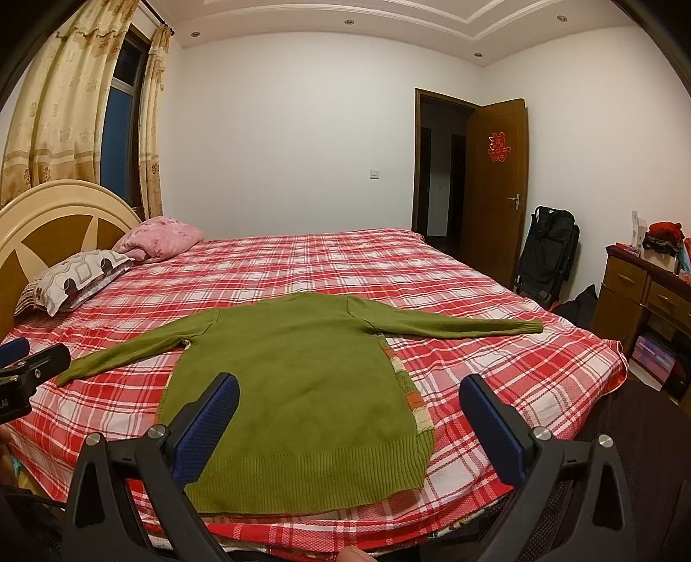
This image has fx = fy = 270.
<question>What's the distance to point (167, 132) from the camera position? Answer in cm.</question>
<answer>161.7 cm</answer>
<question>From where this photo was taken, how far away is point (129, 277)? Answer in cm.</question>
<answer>85.6 cm</answer>
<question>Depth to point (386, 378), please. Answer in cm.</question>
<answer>41.0 cm</answer>
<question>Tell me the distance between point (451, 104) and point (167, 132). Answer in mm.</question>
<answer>2957 mm</answer>
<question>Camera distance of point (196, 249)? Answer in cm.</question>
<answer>131.1 cm</answer>
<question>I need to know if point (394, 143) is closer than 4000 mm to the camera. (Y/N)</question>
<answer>Y</answer>
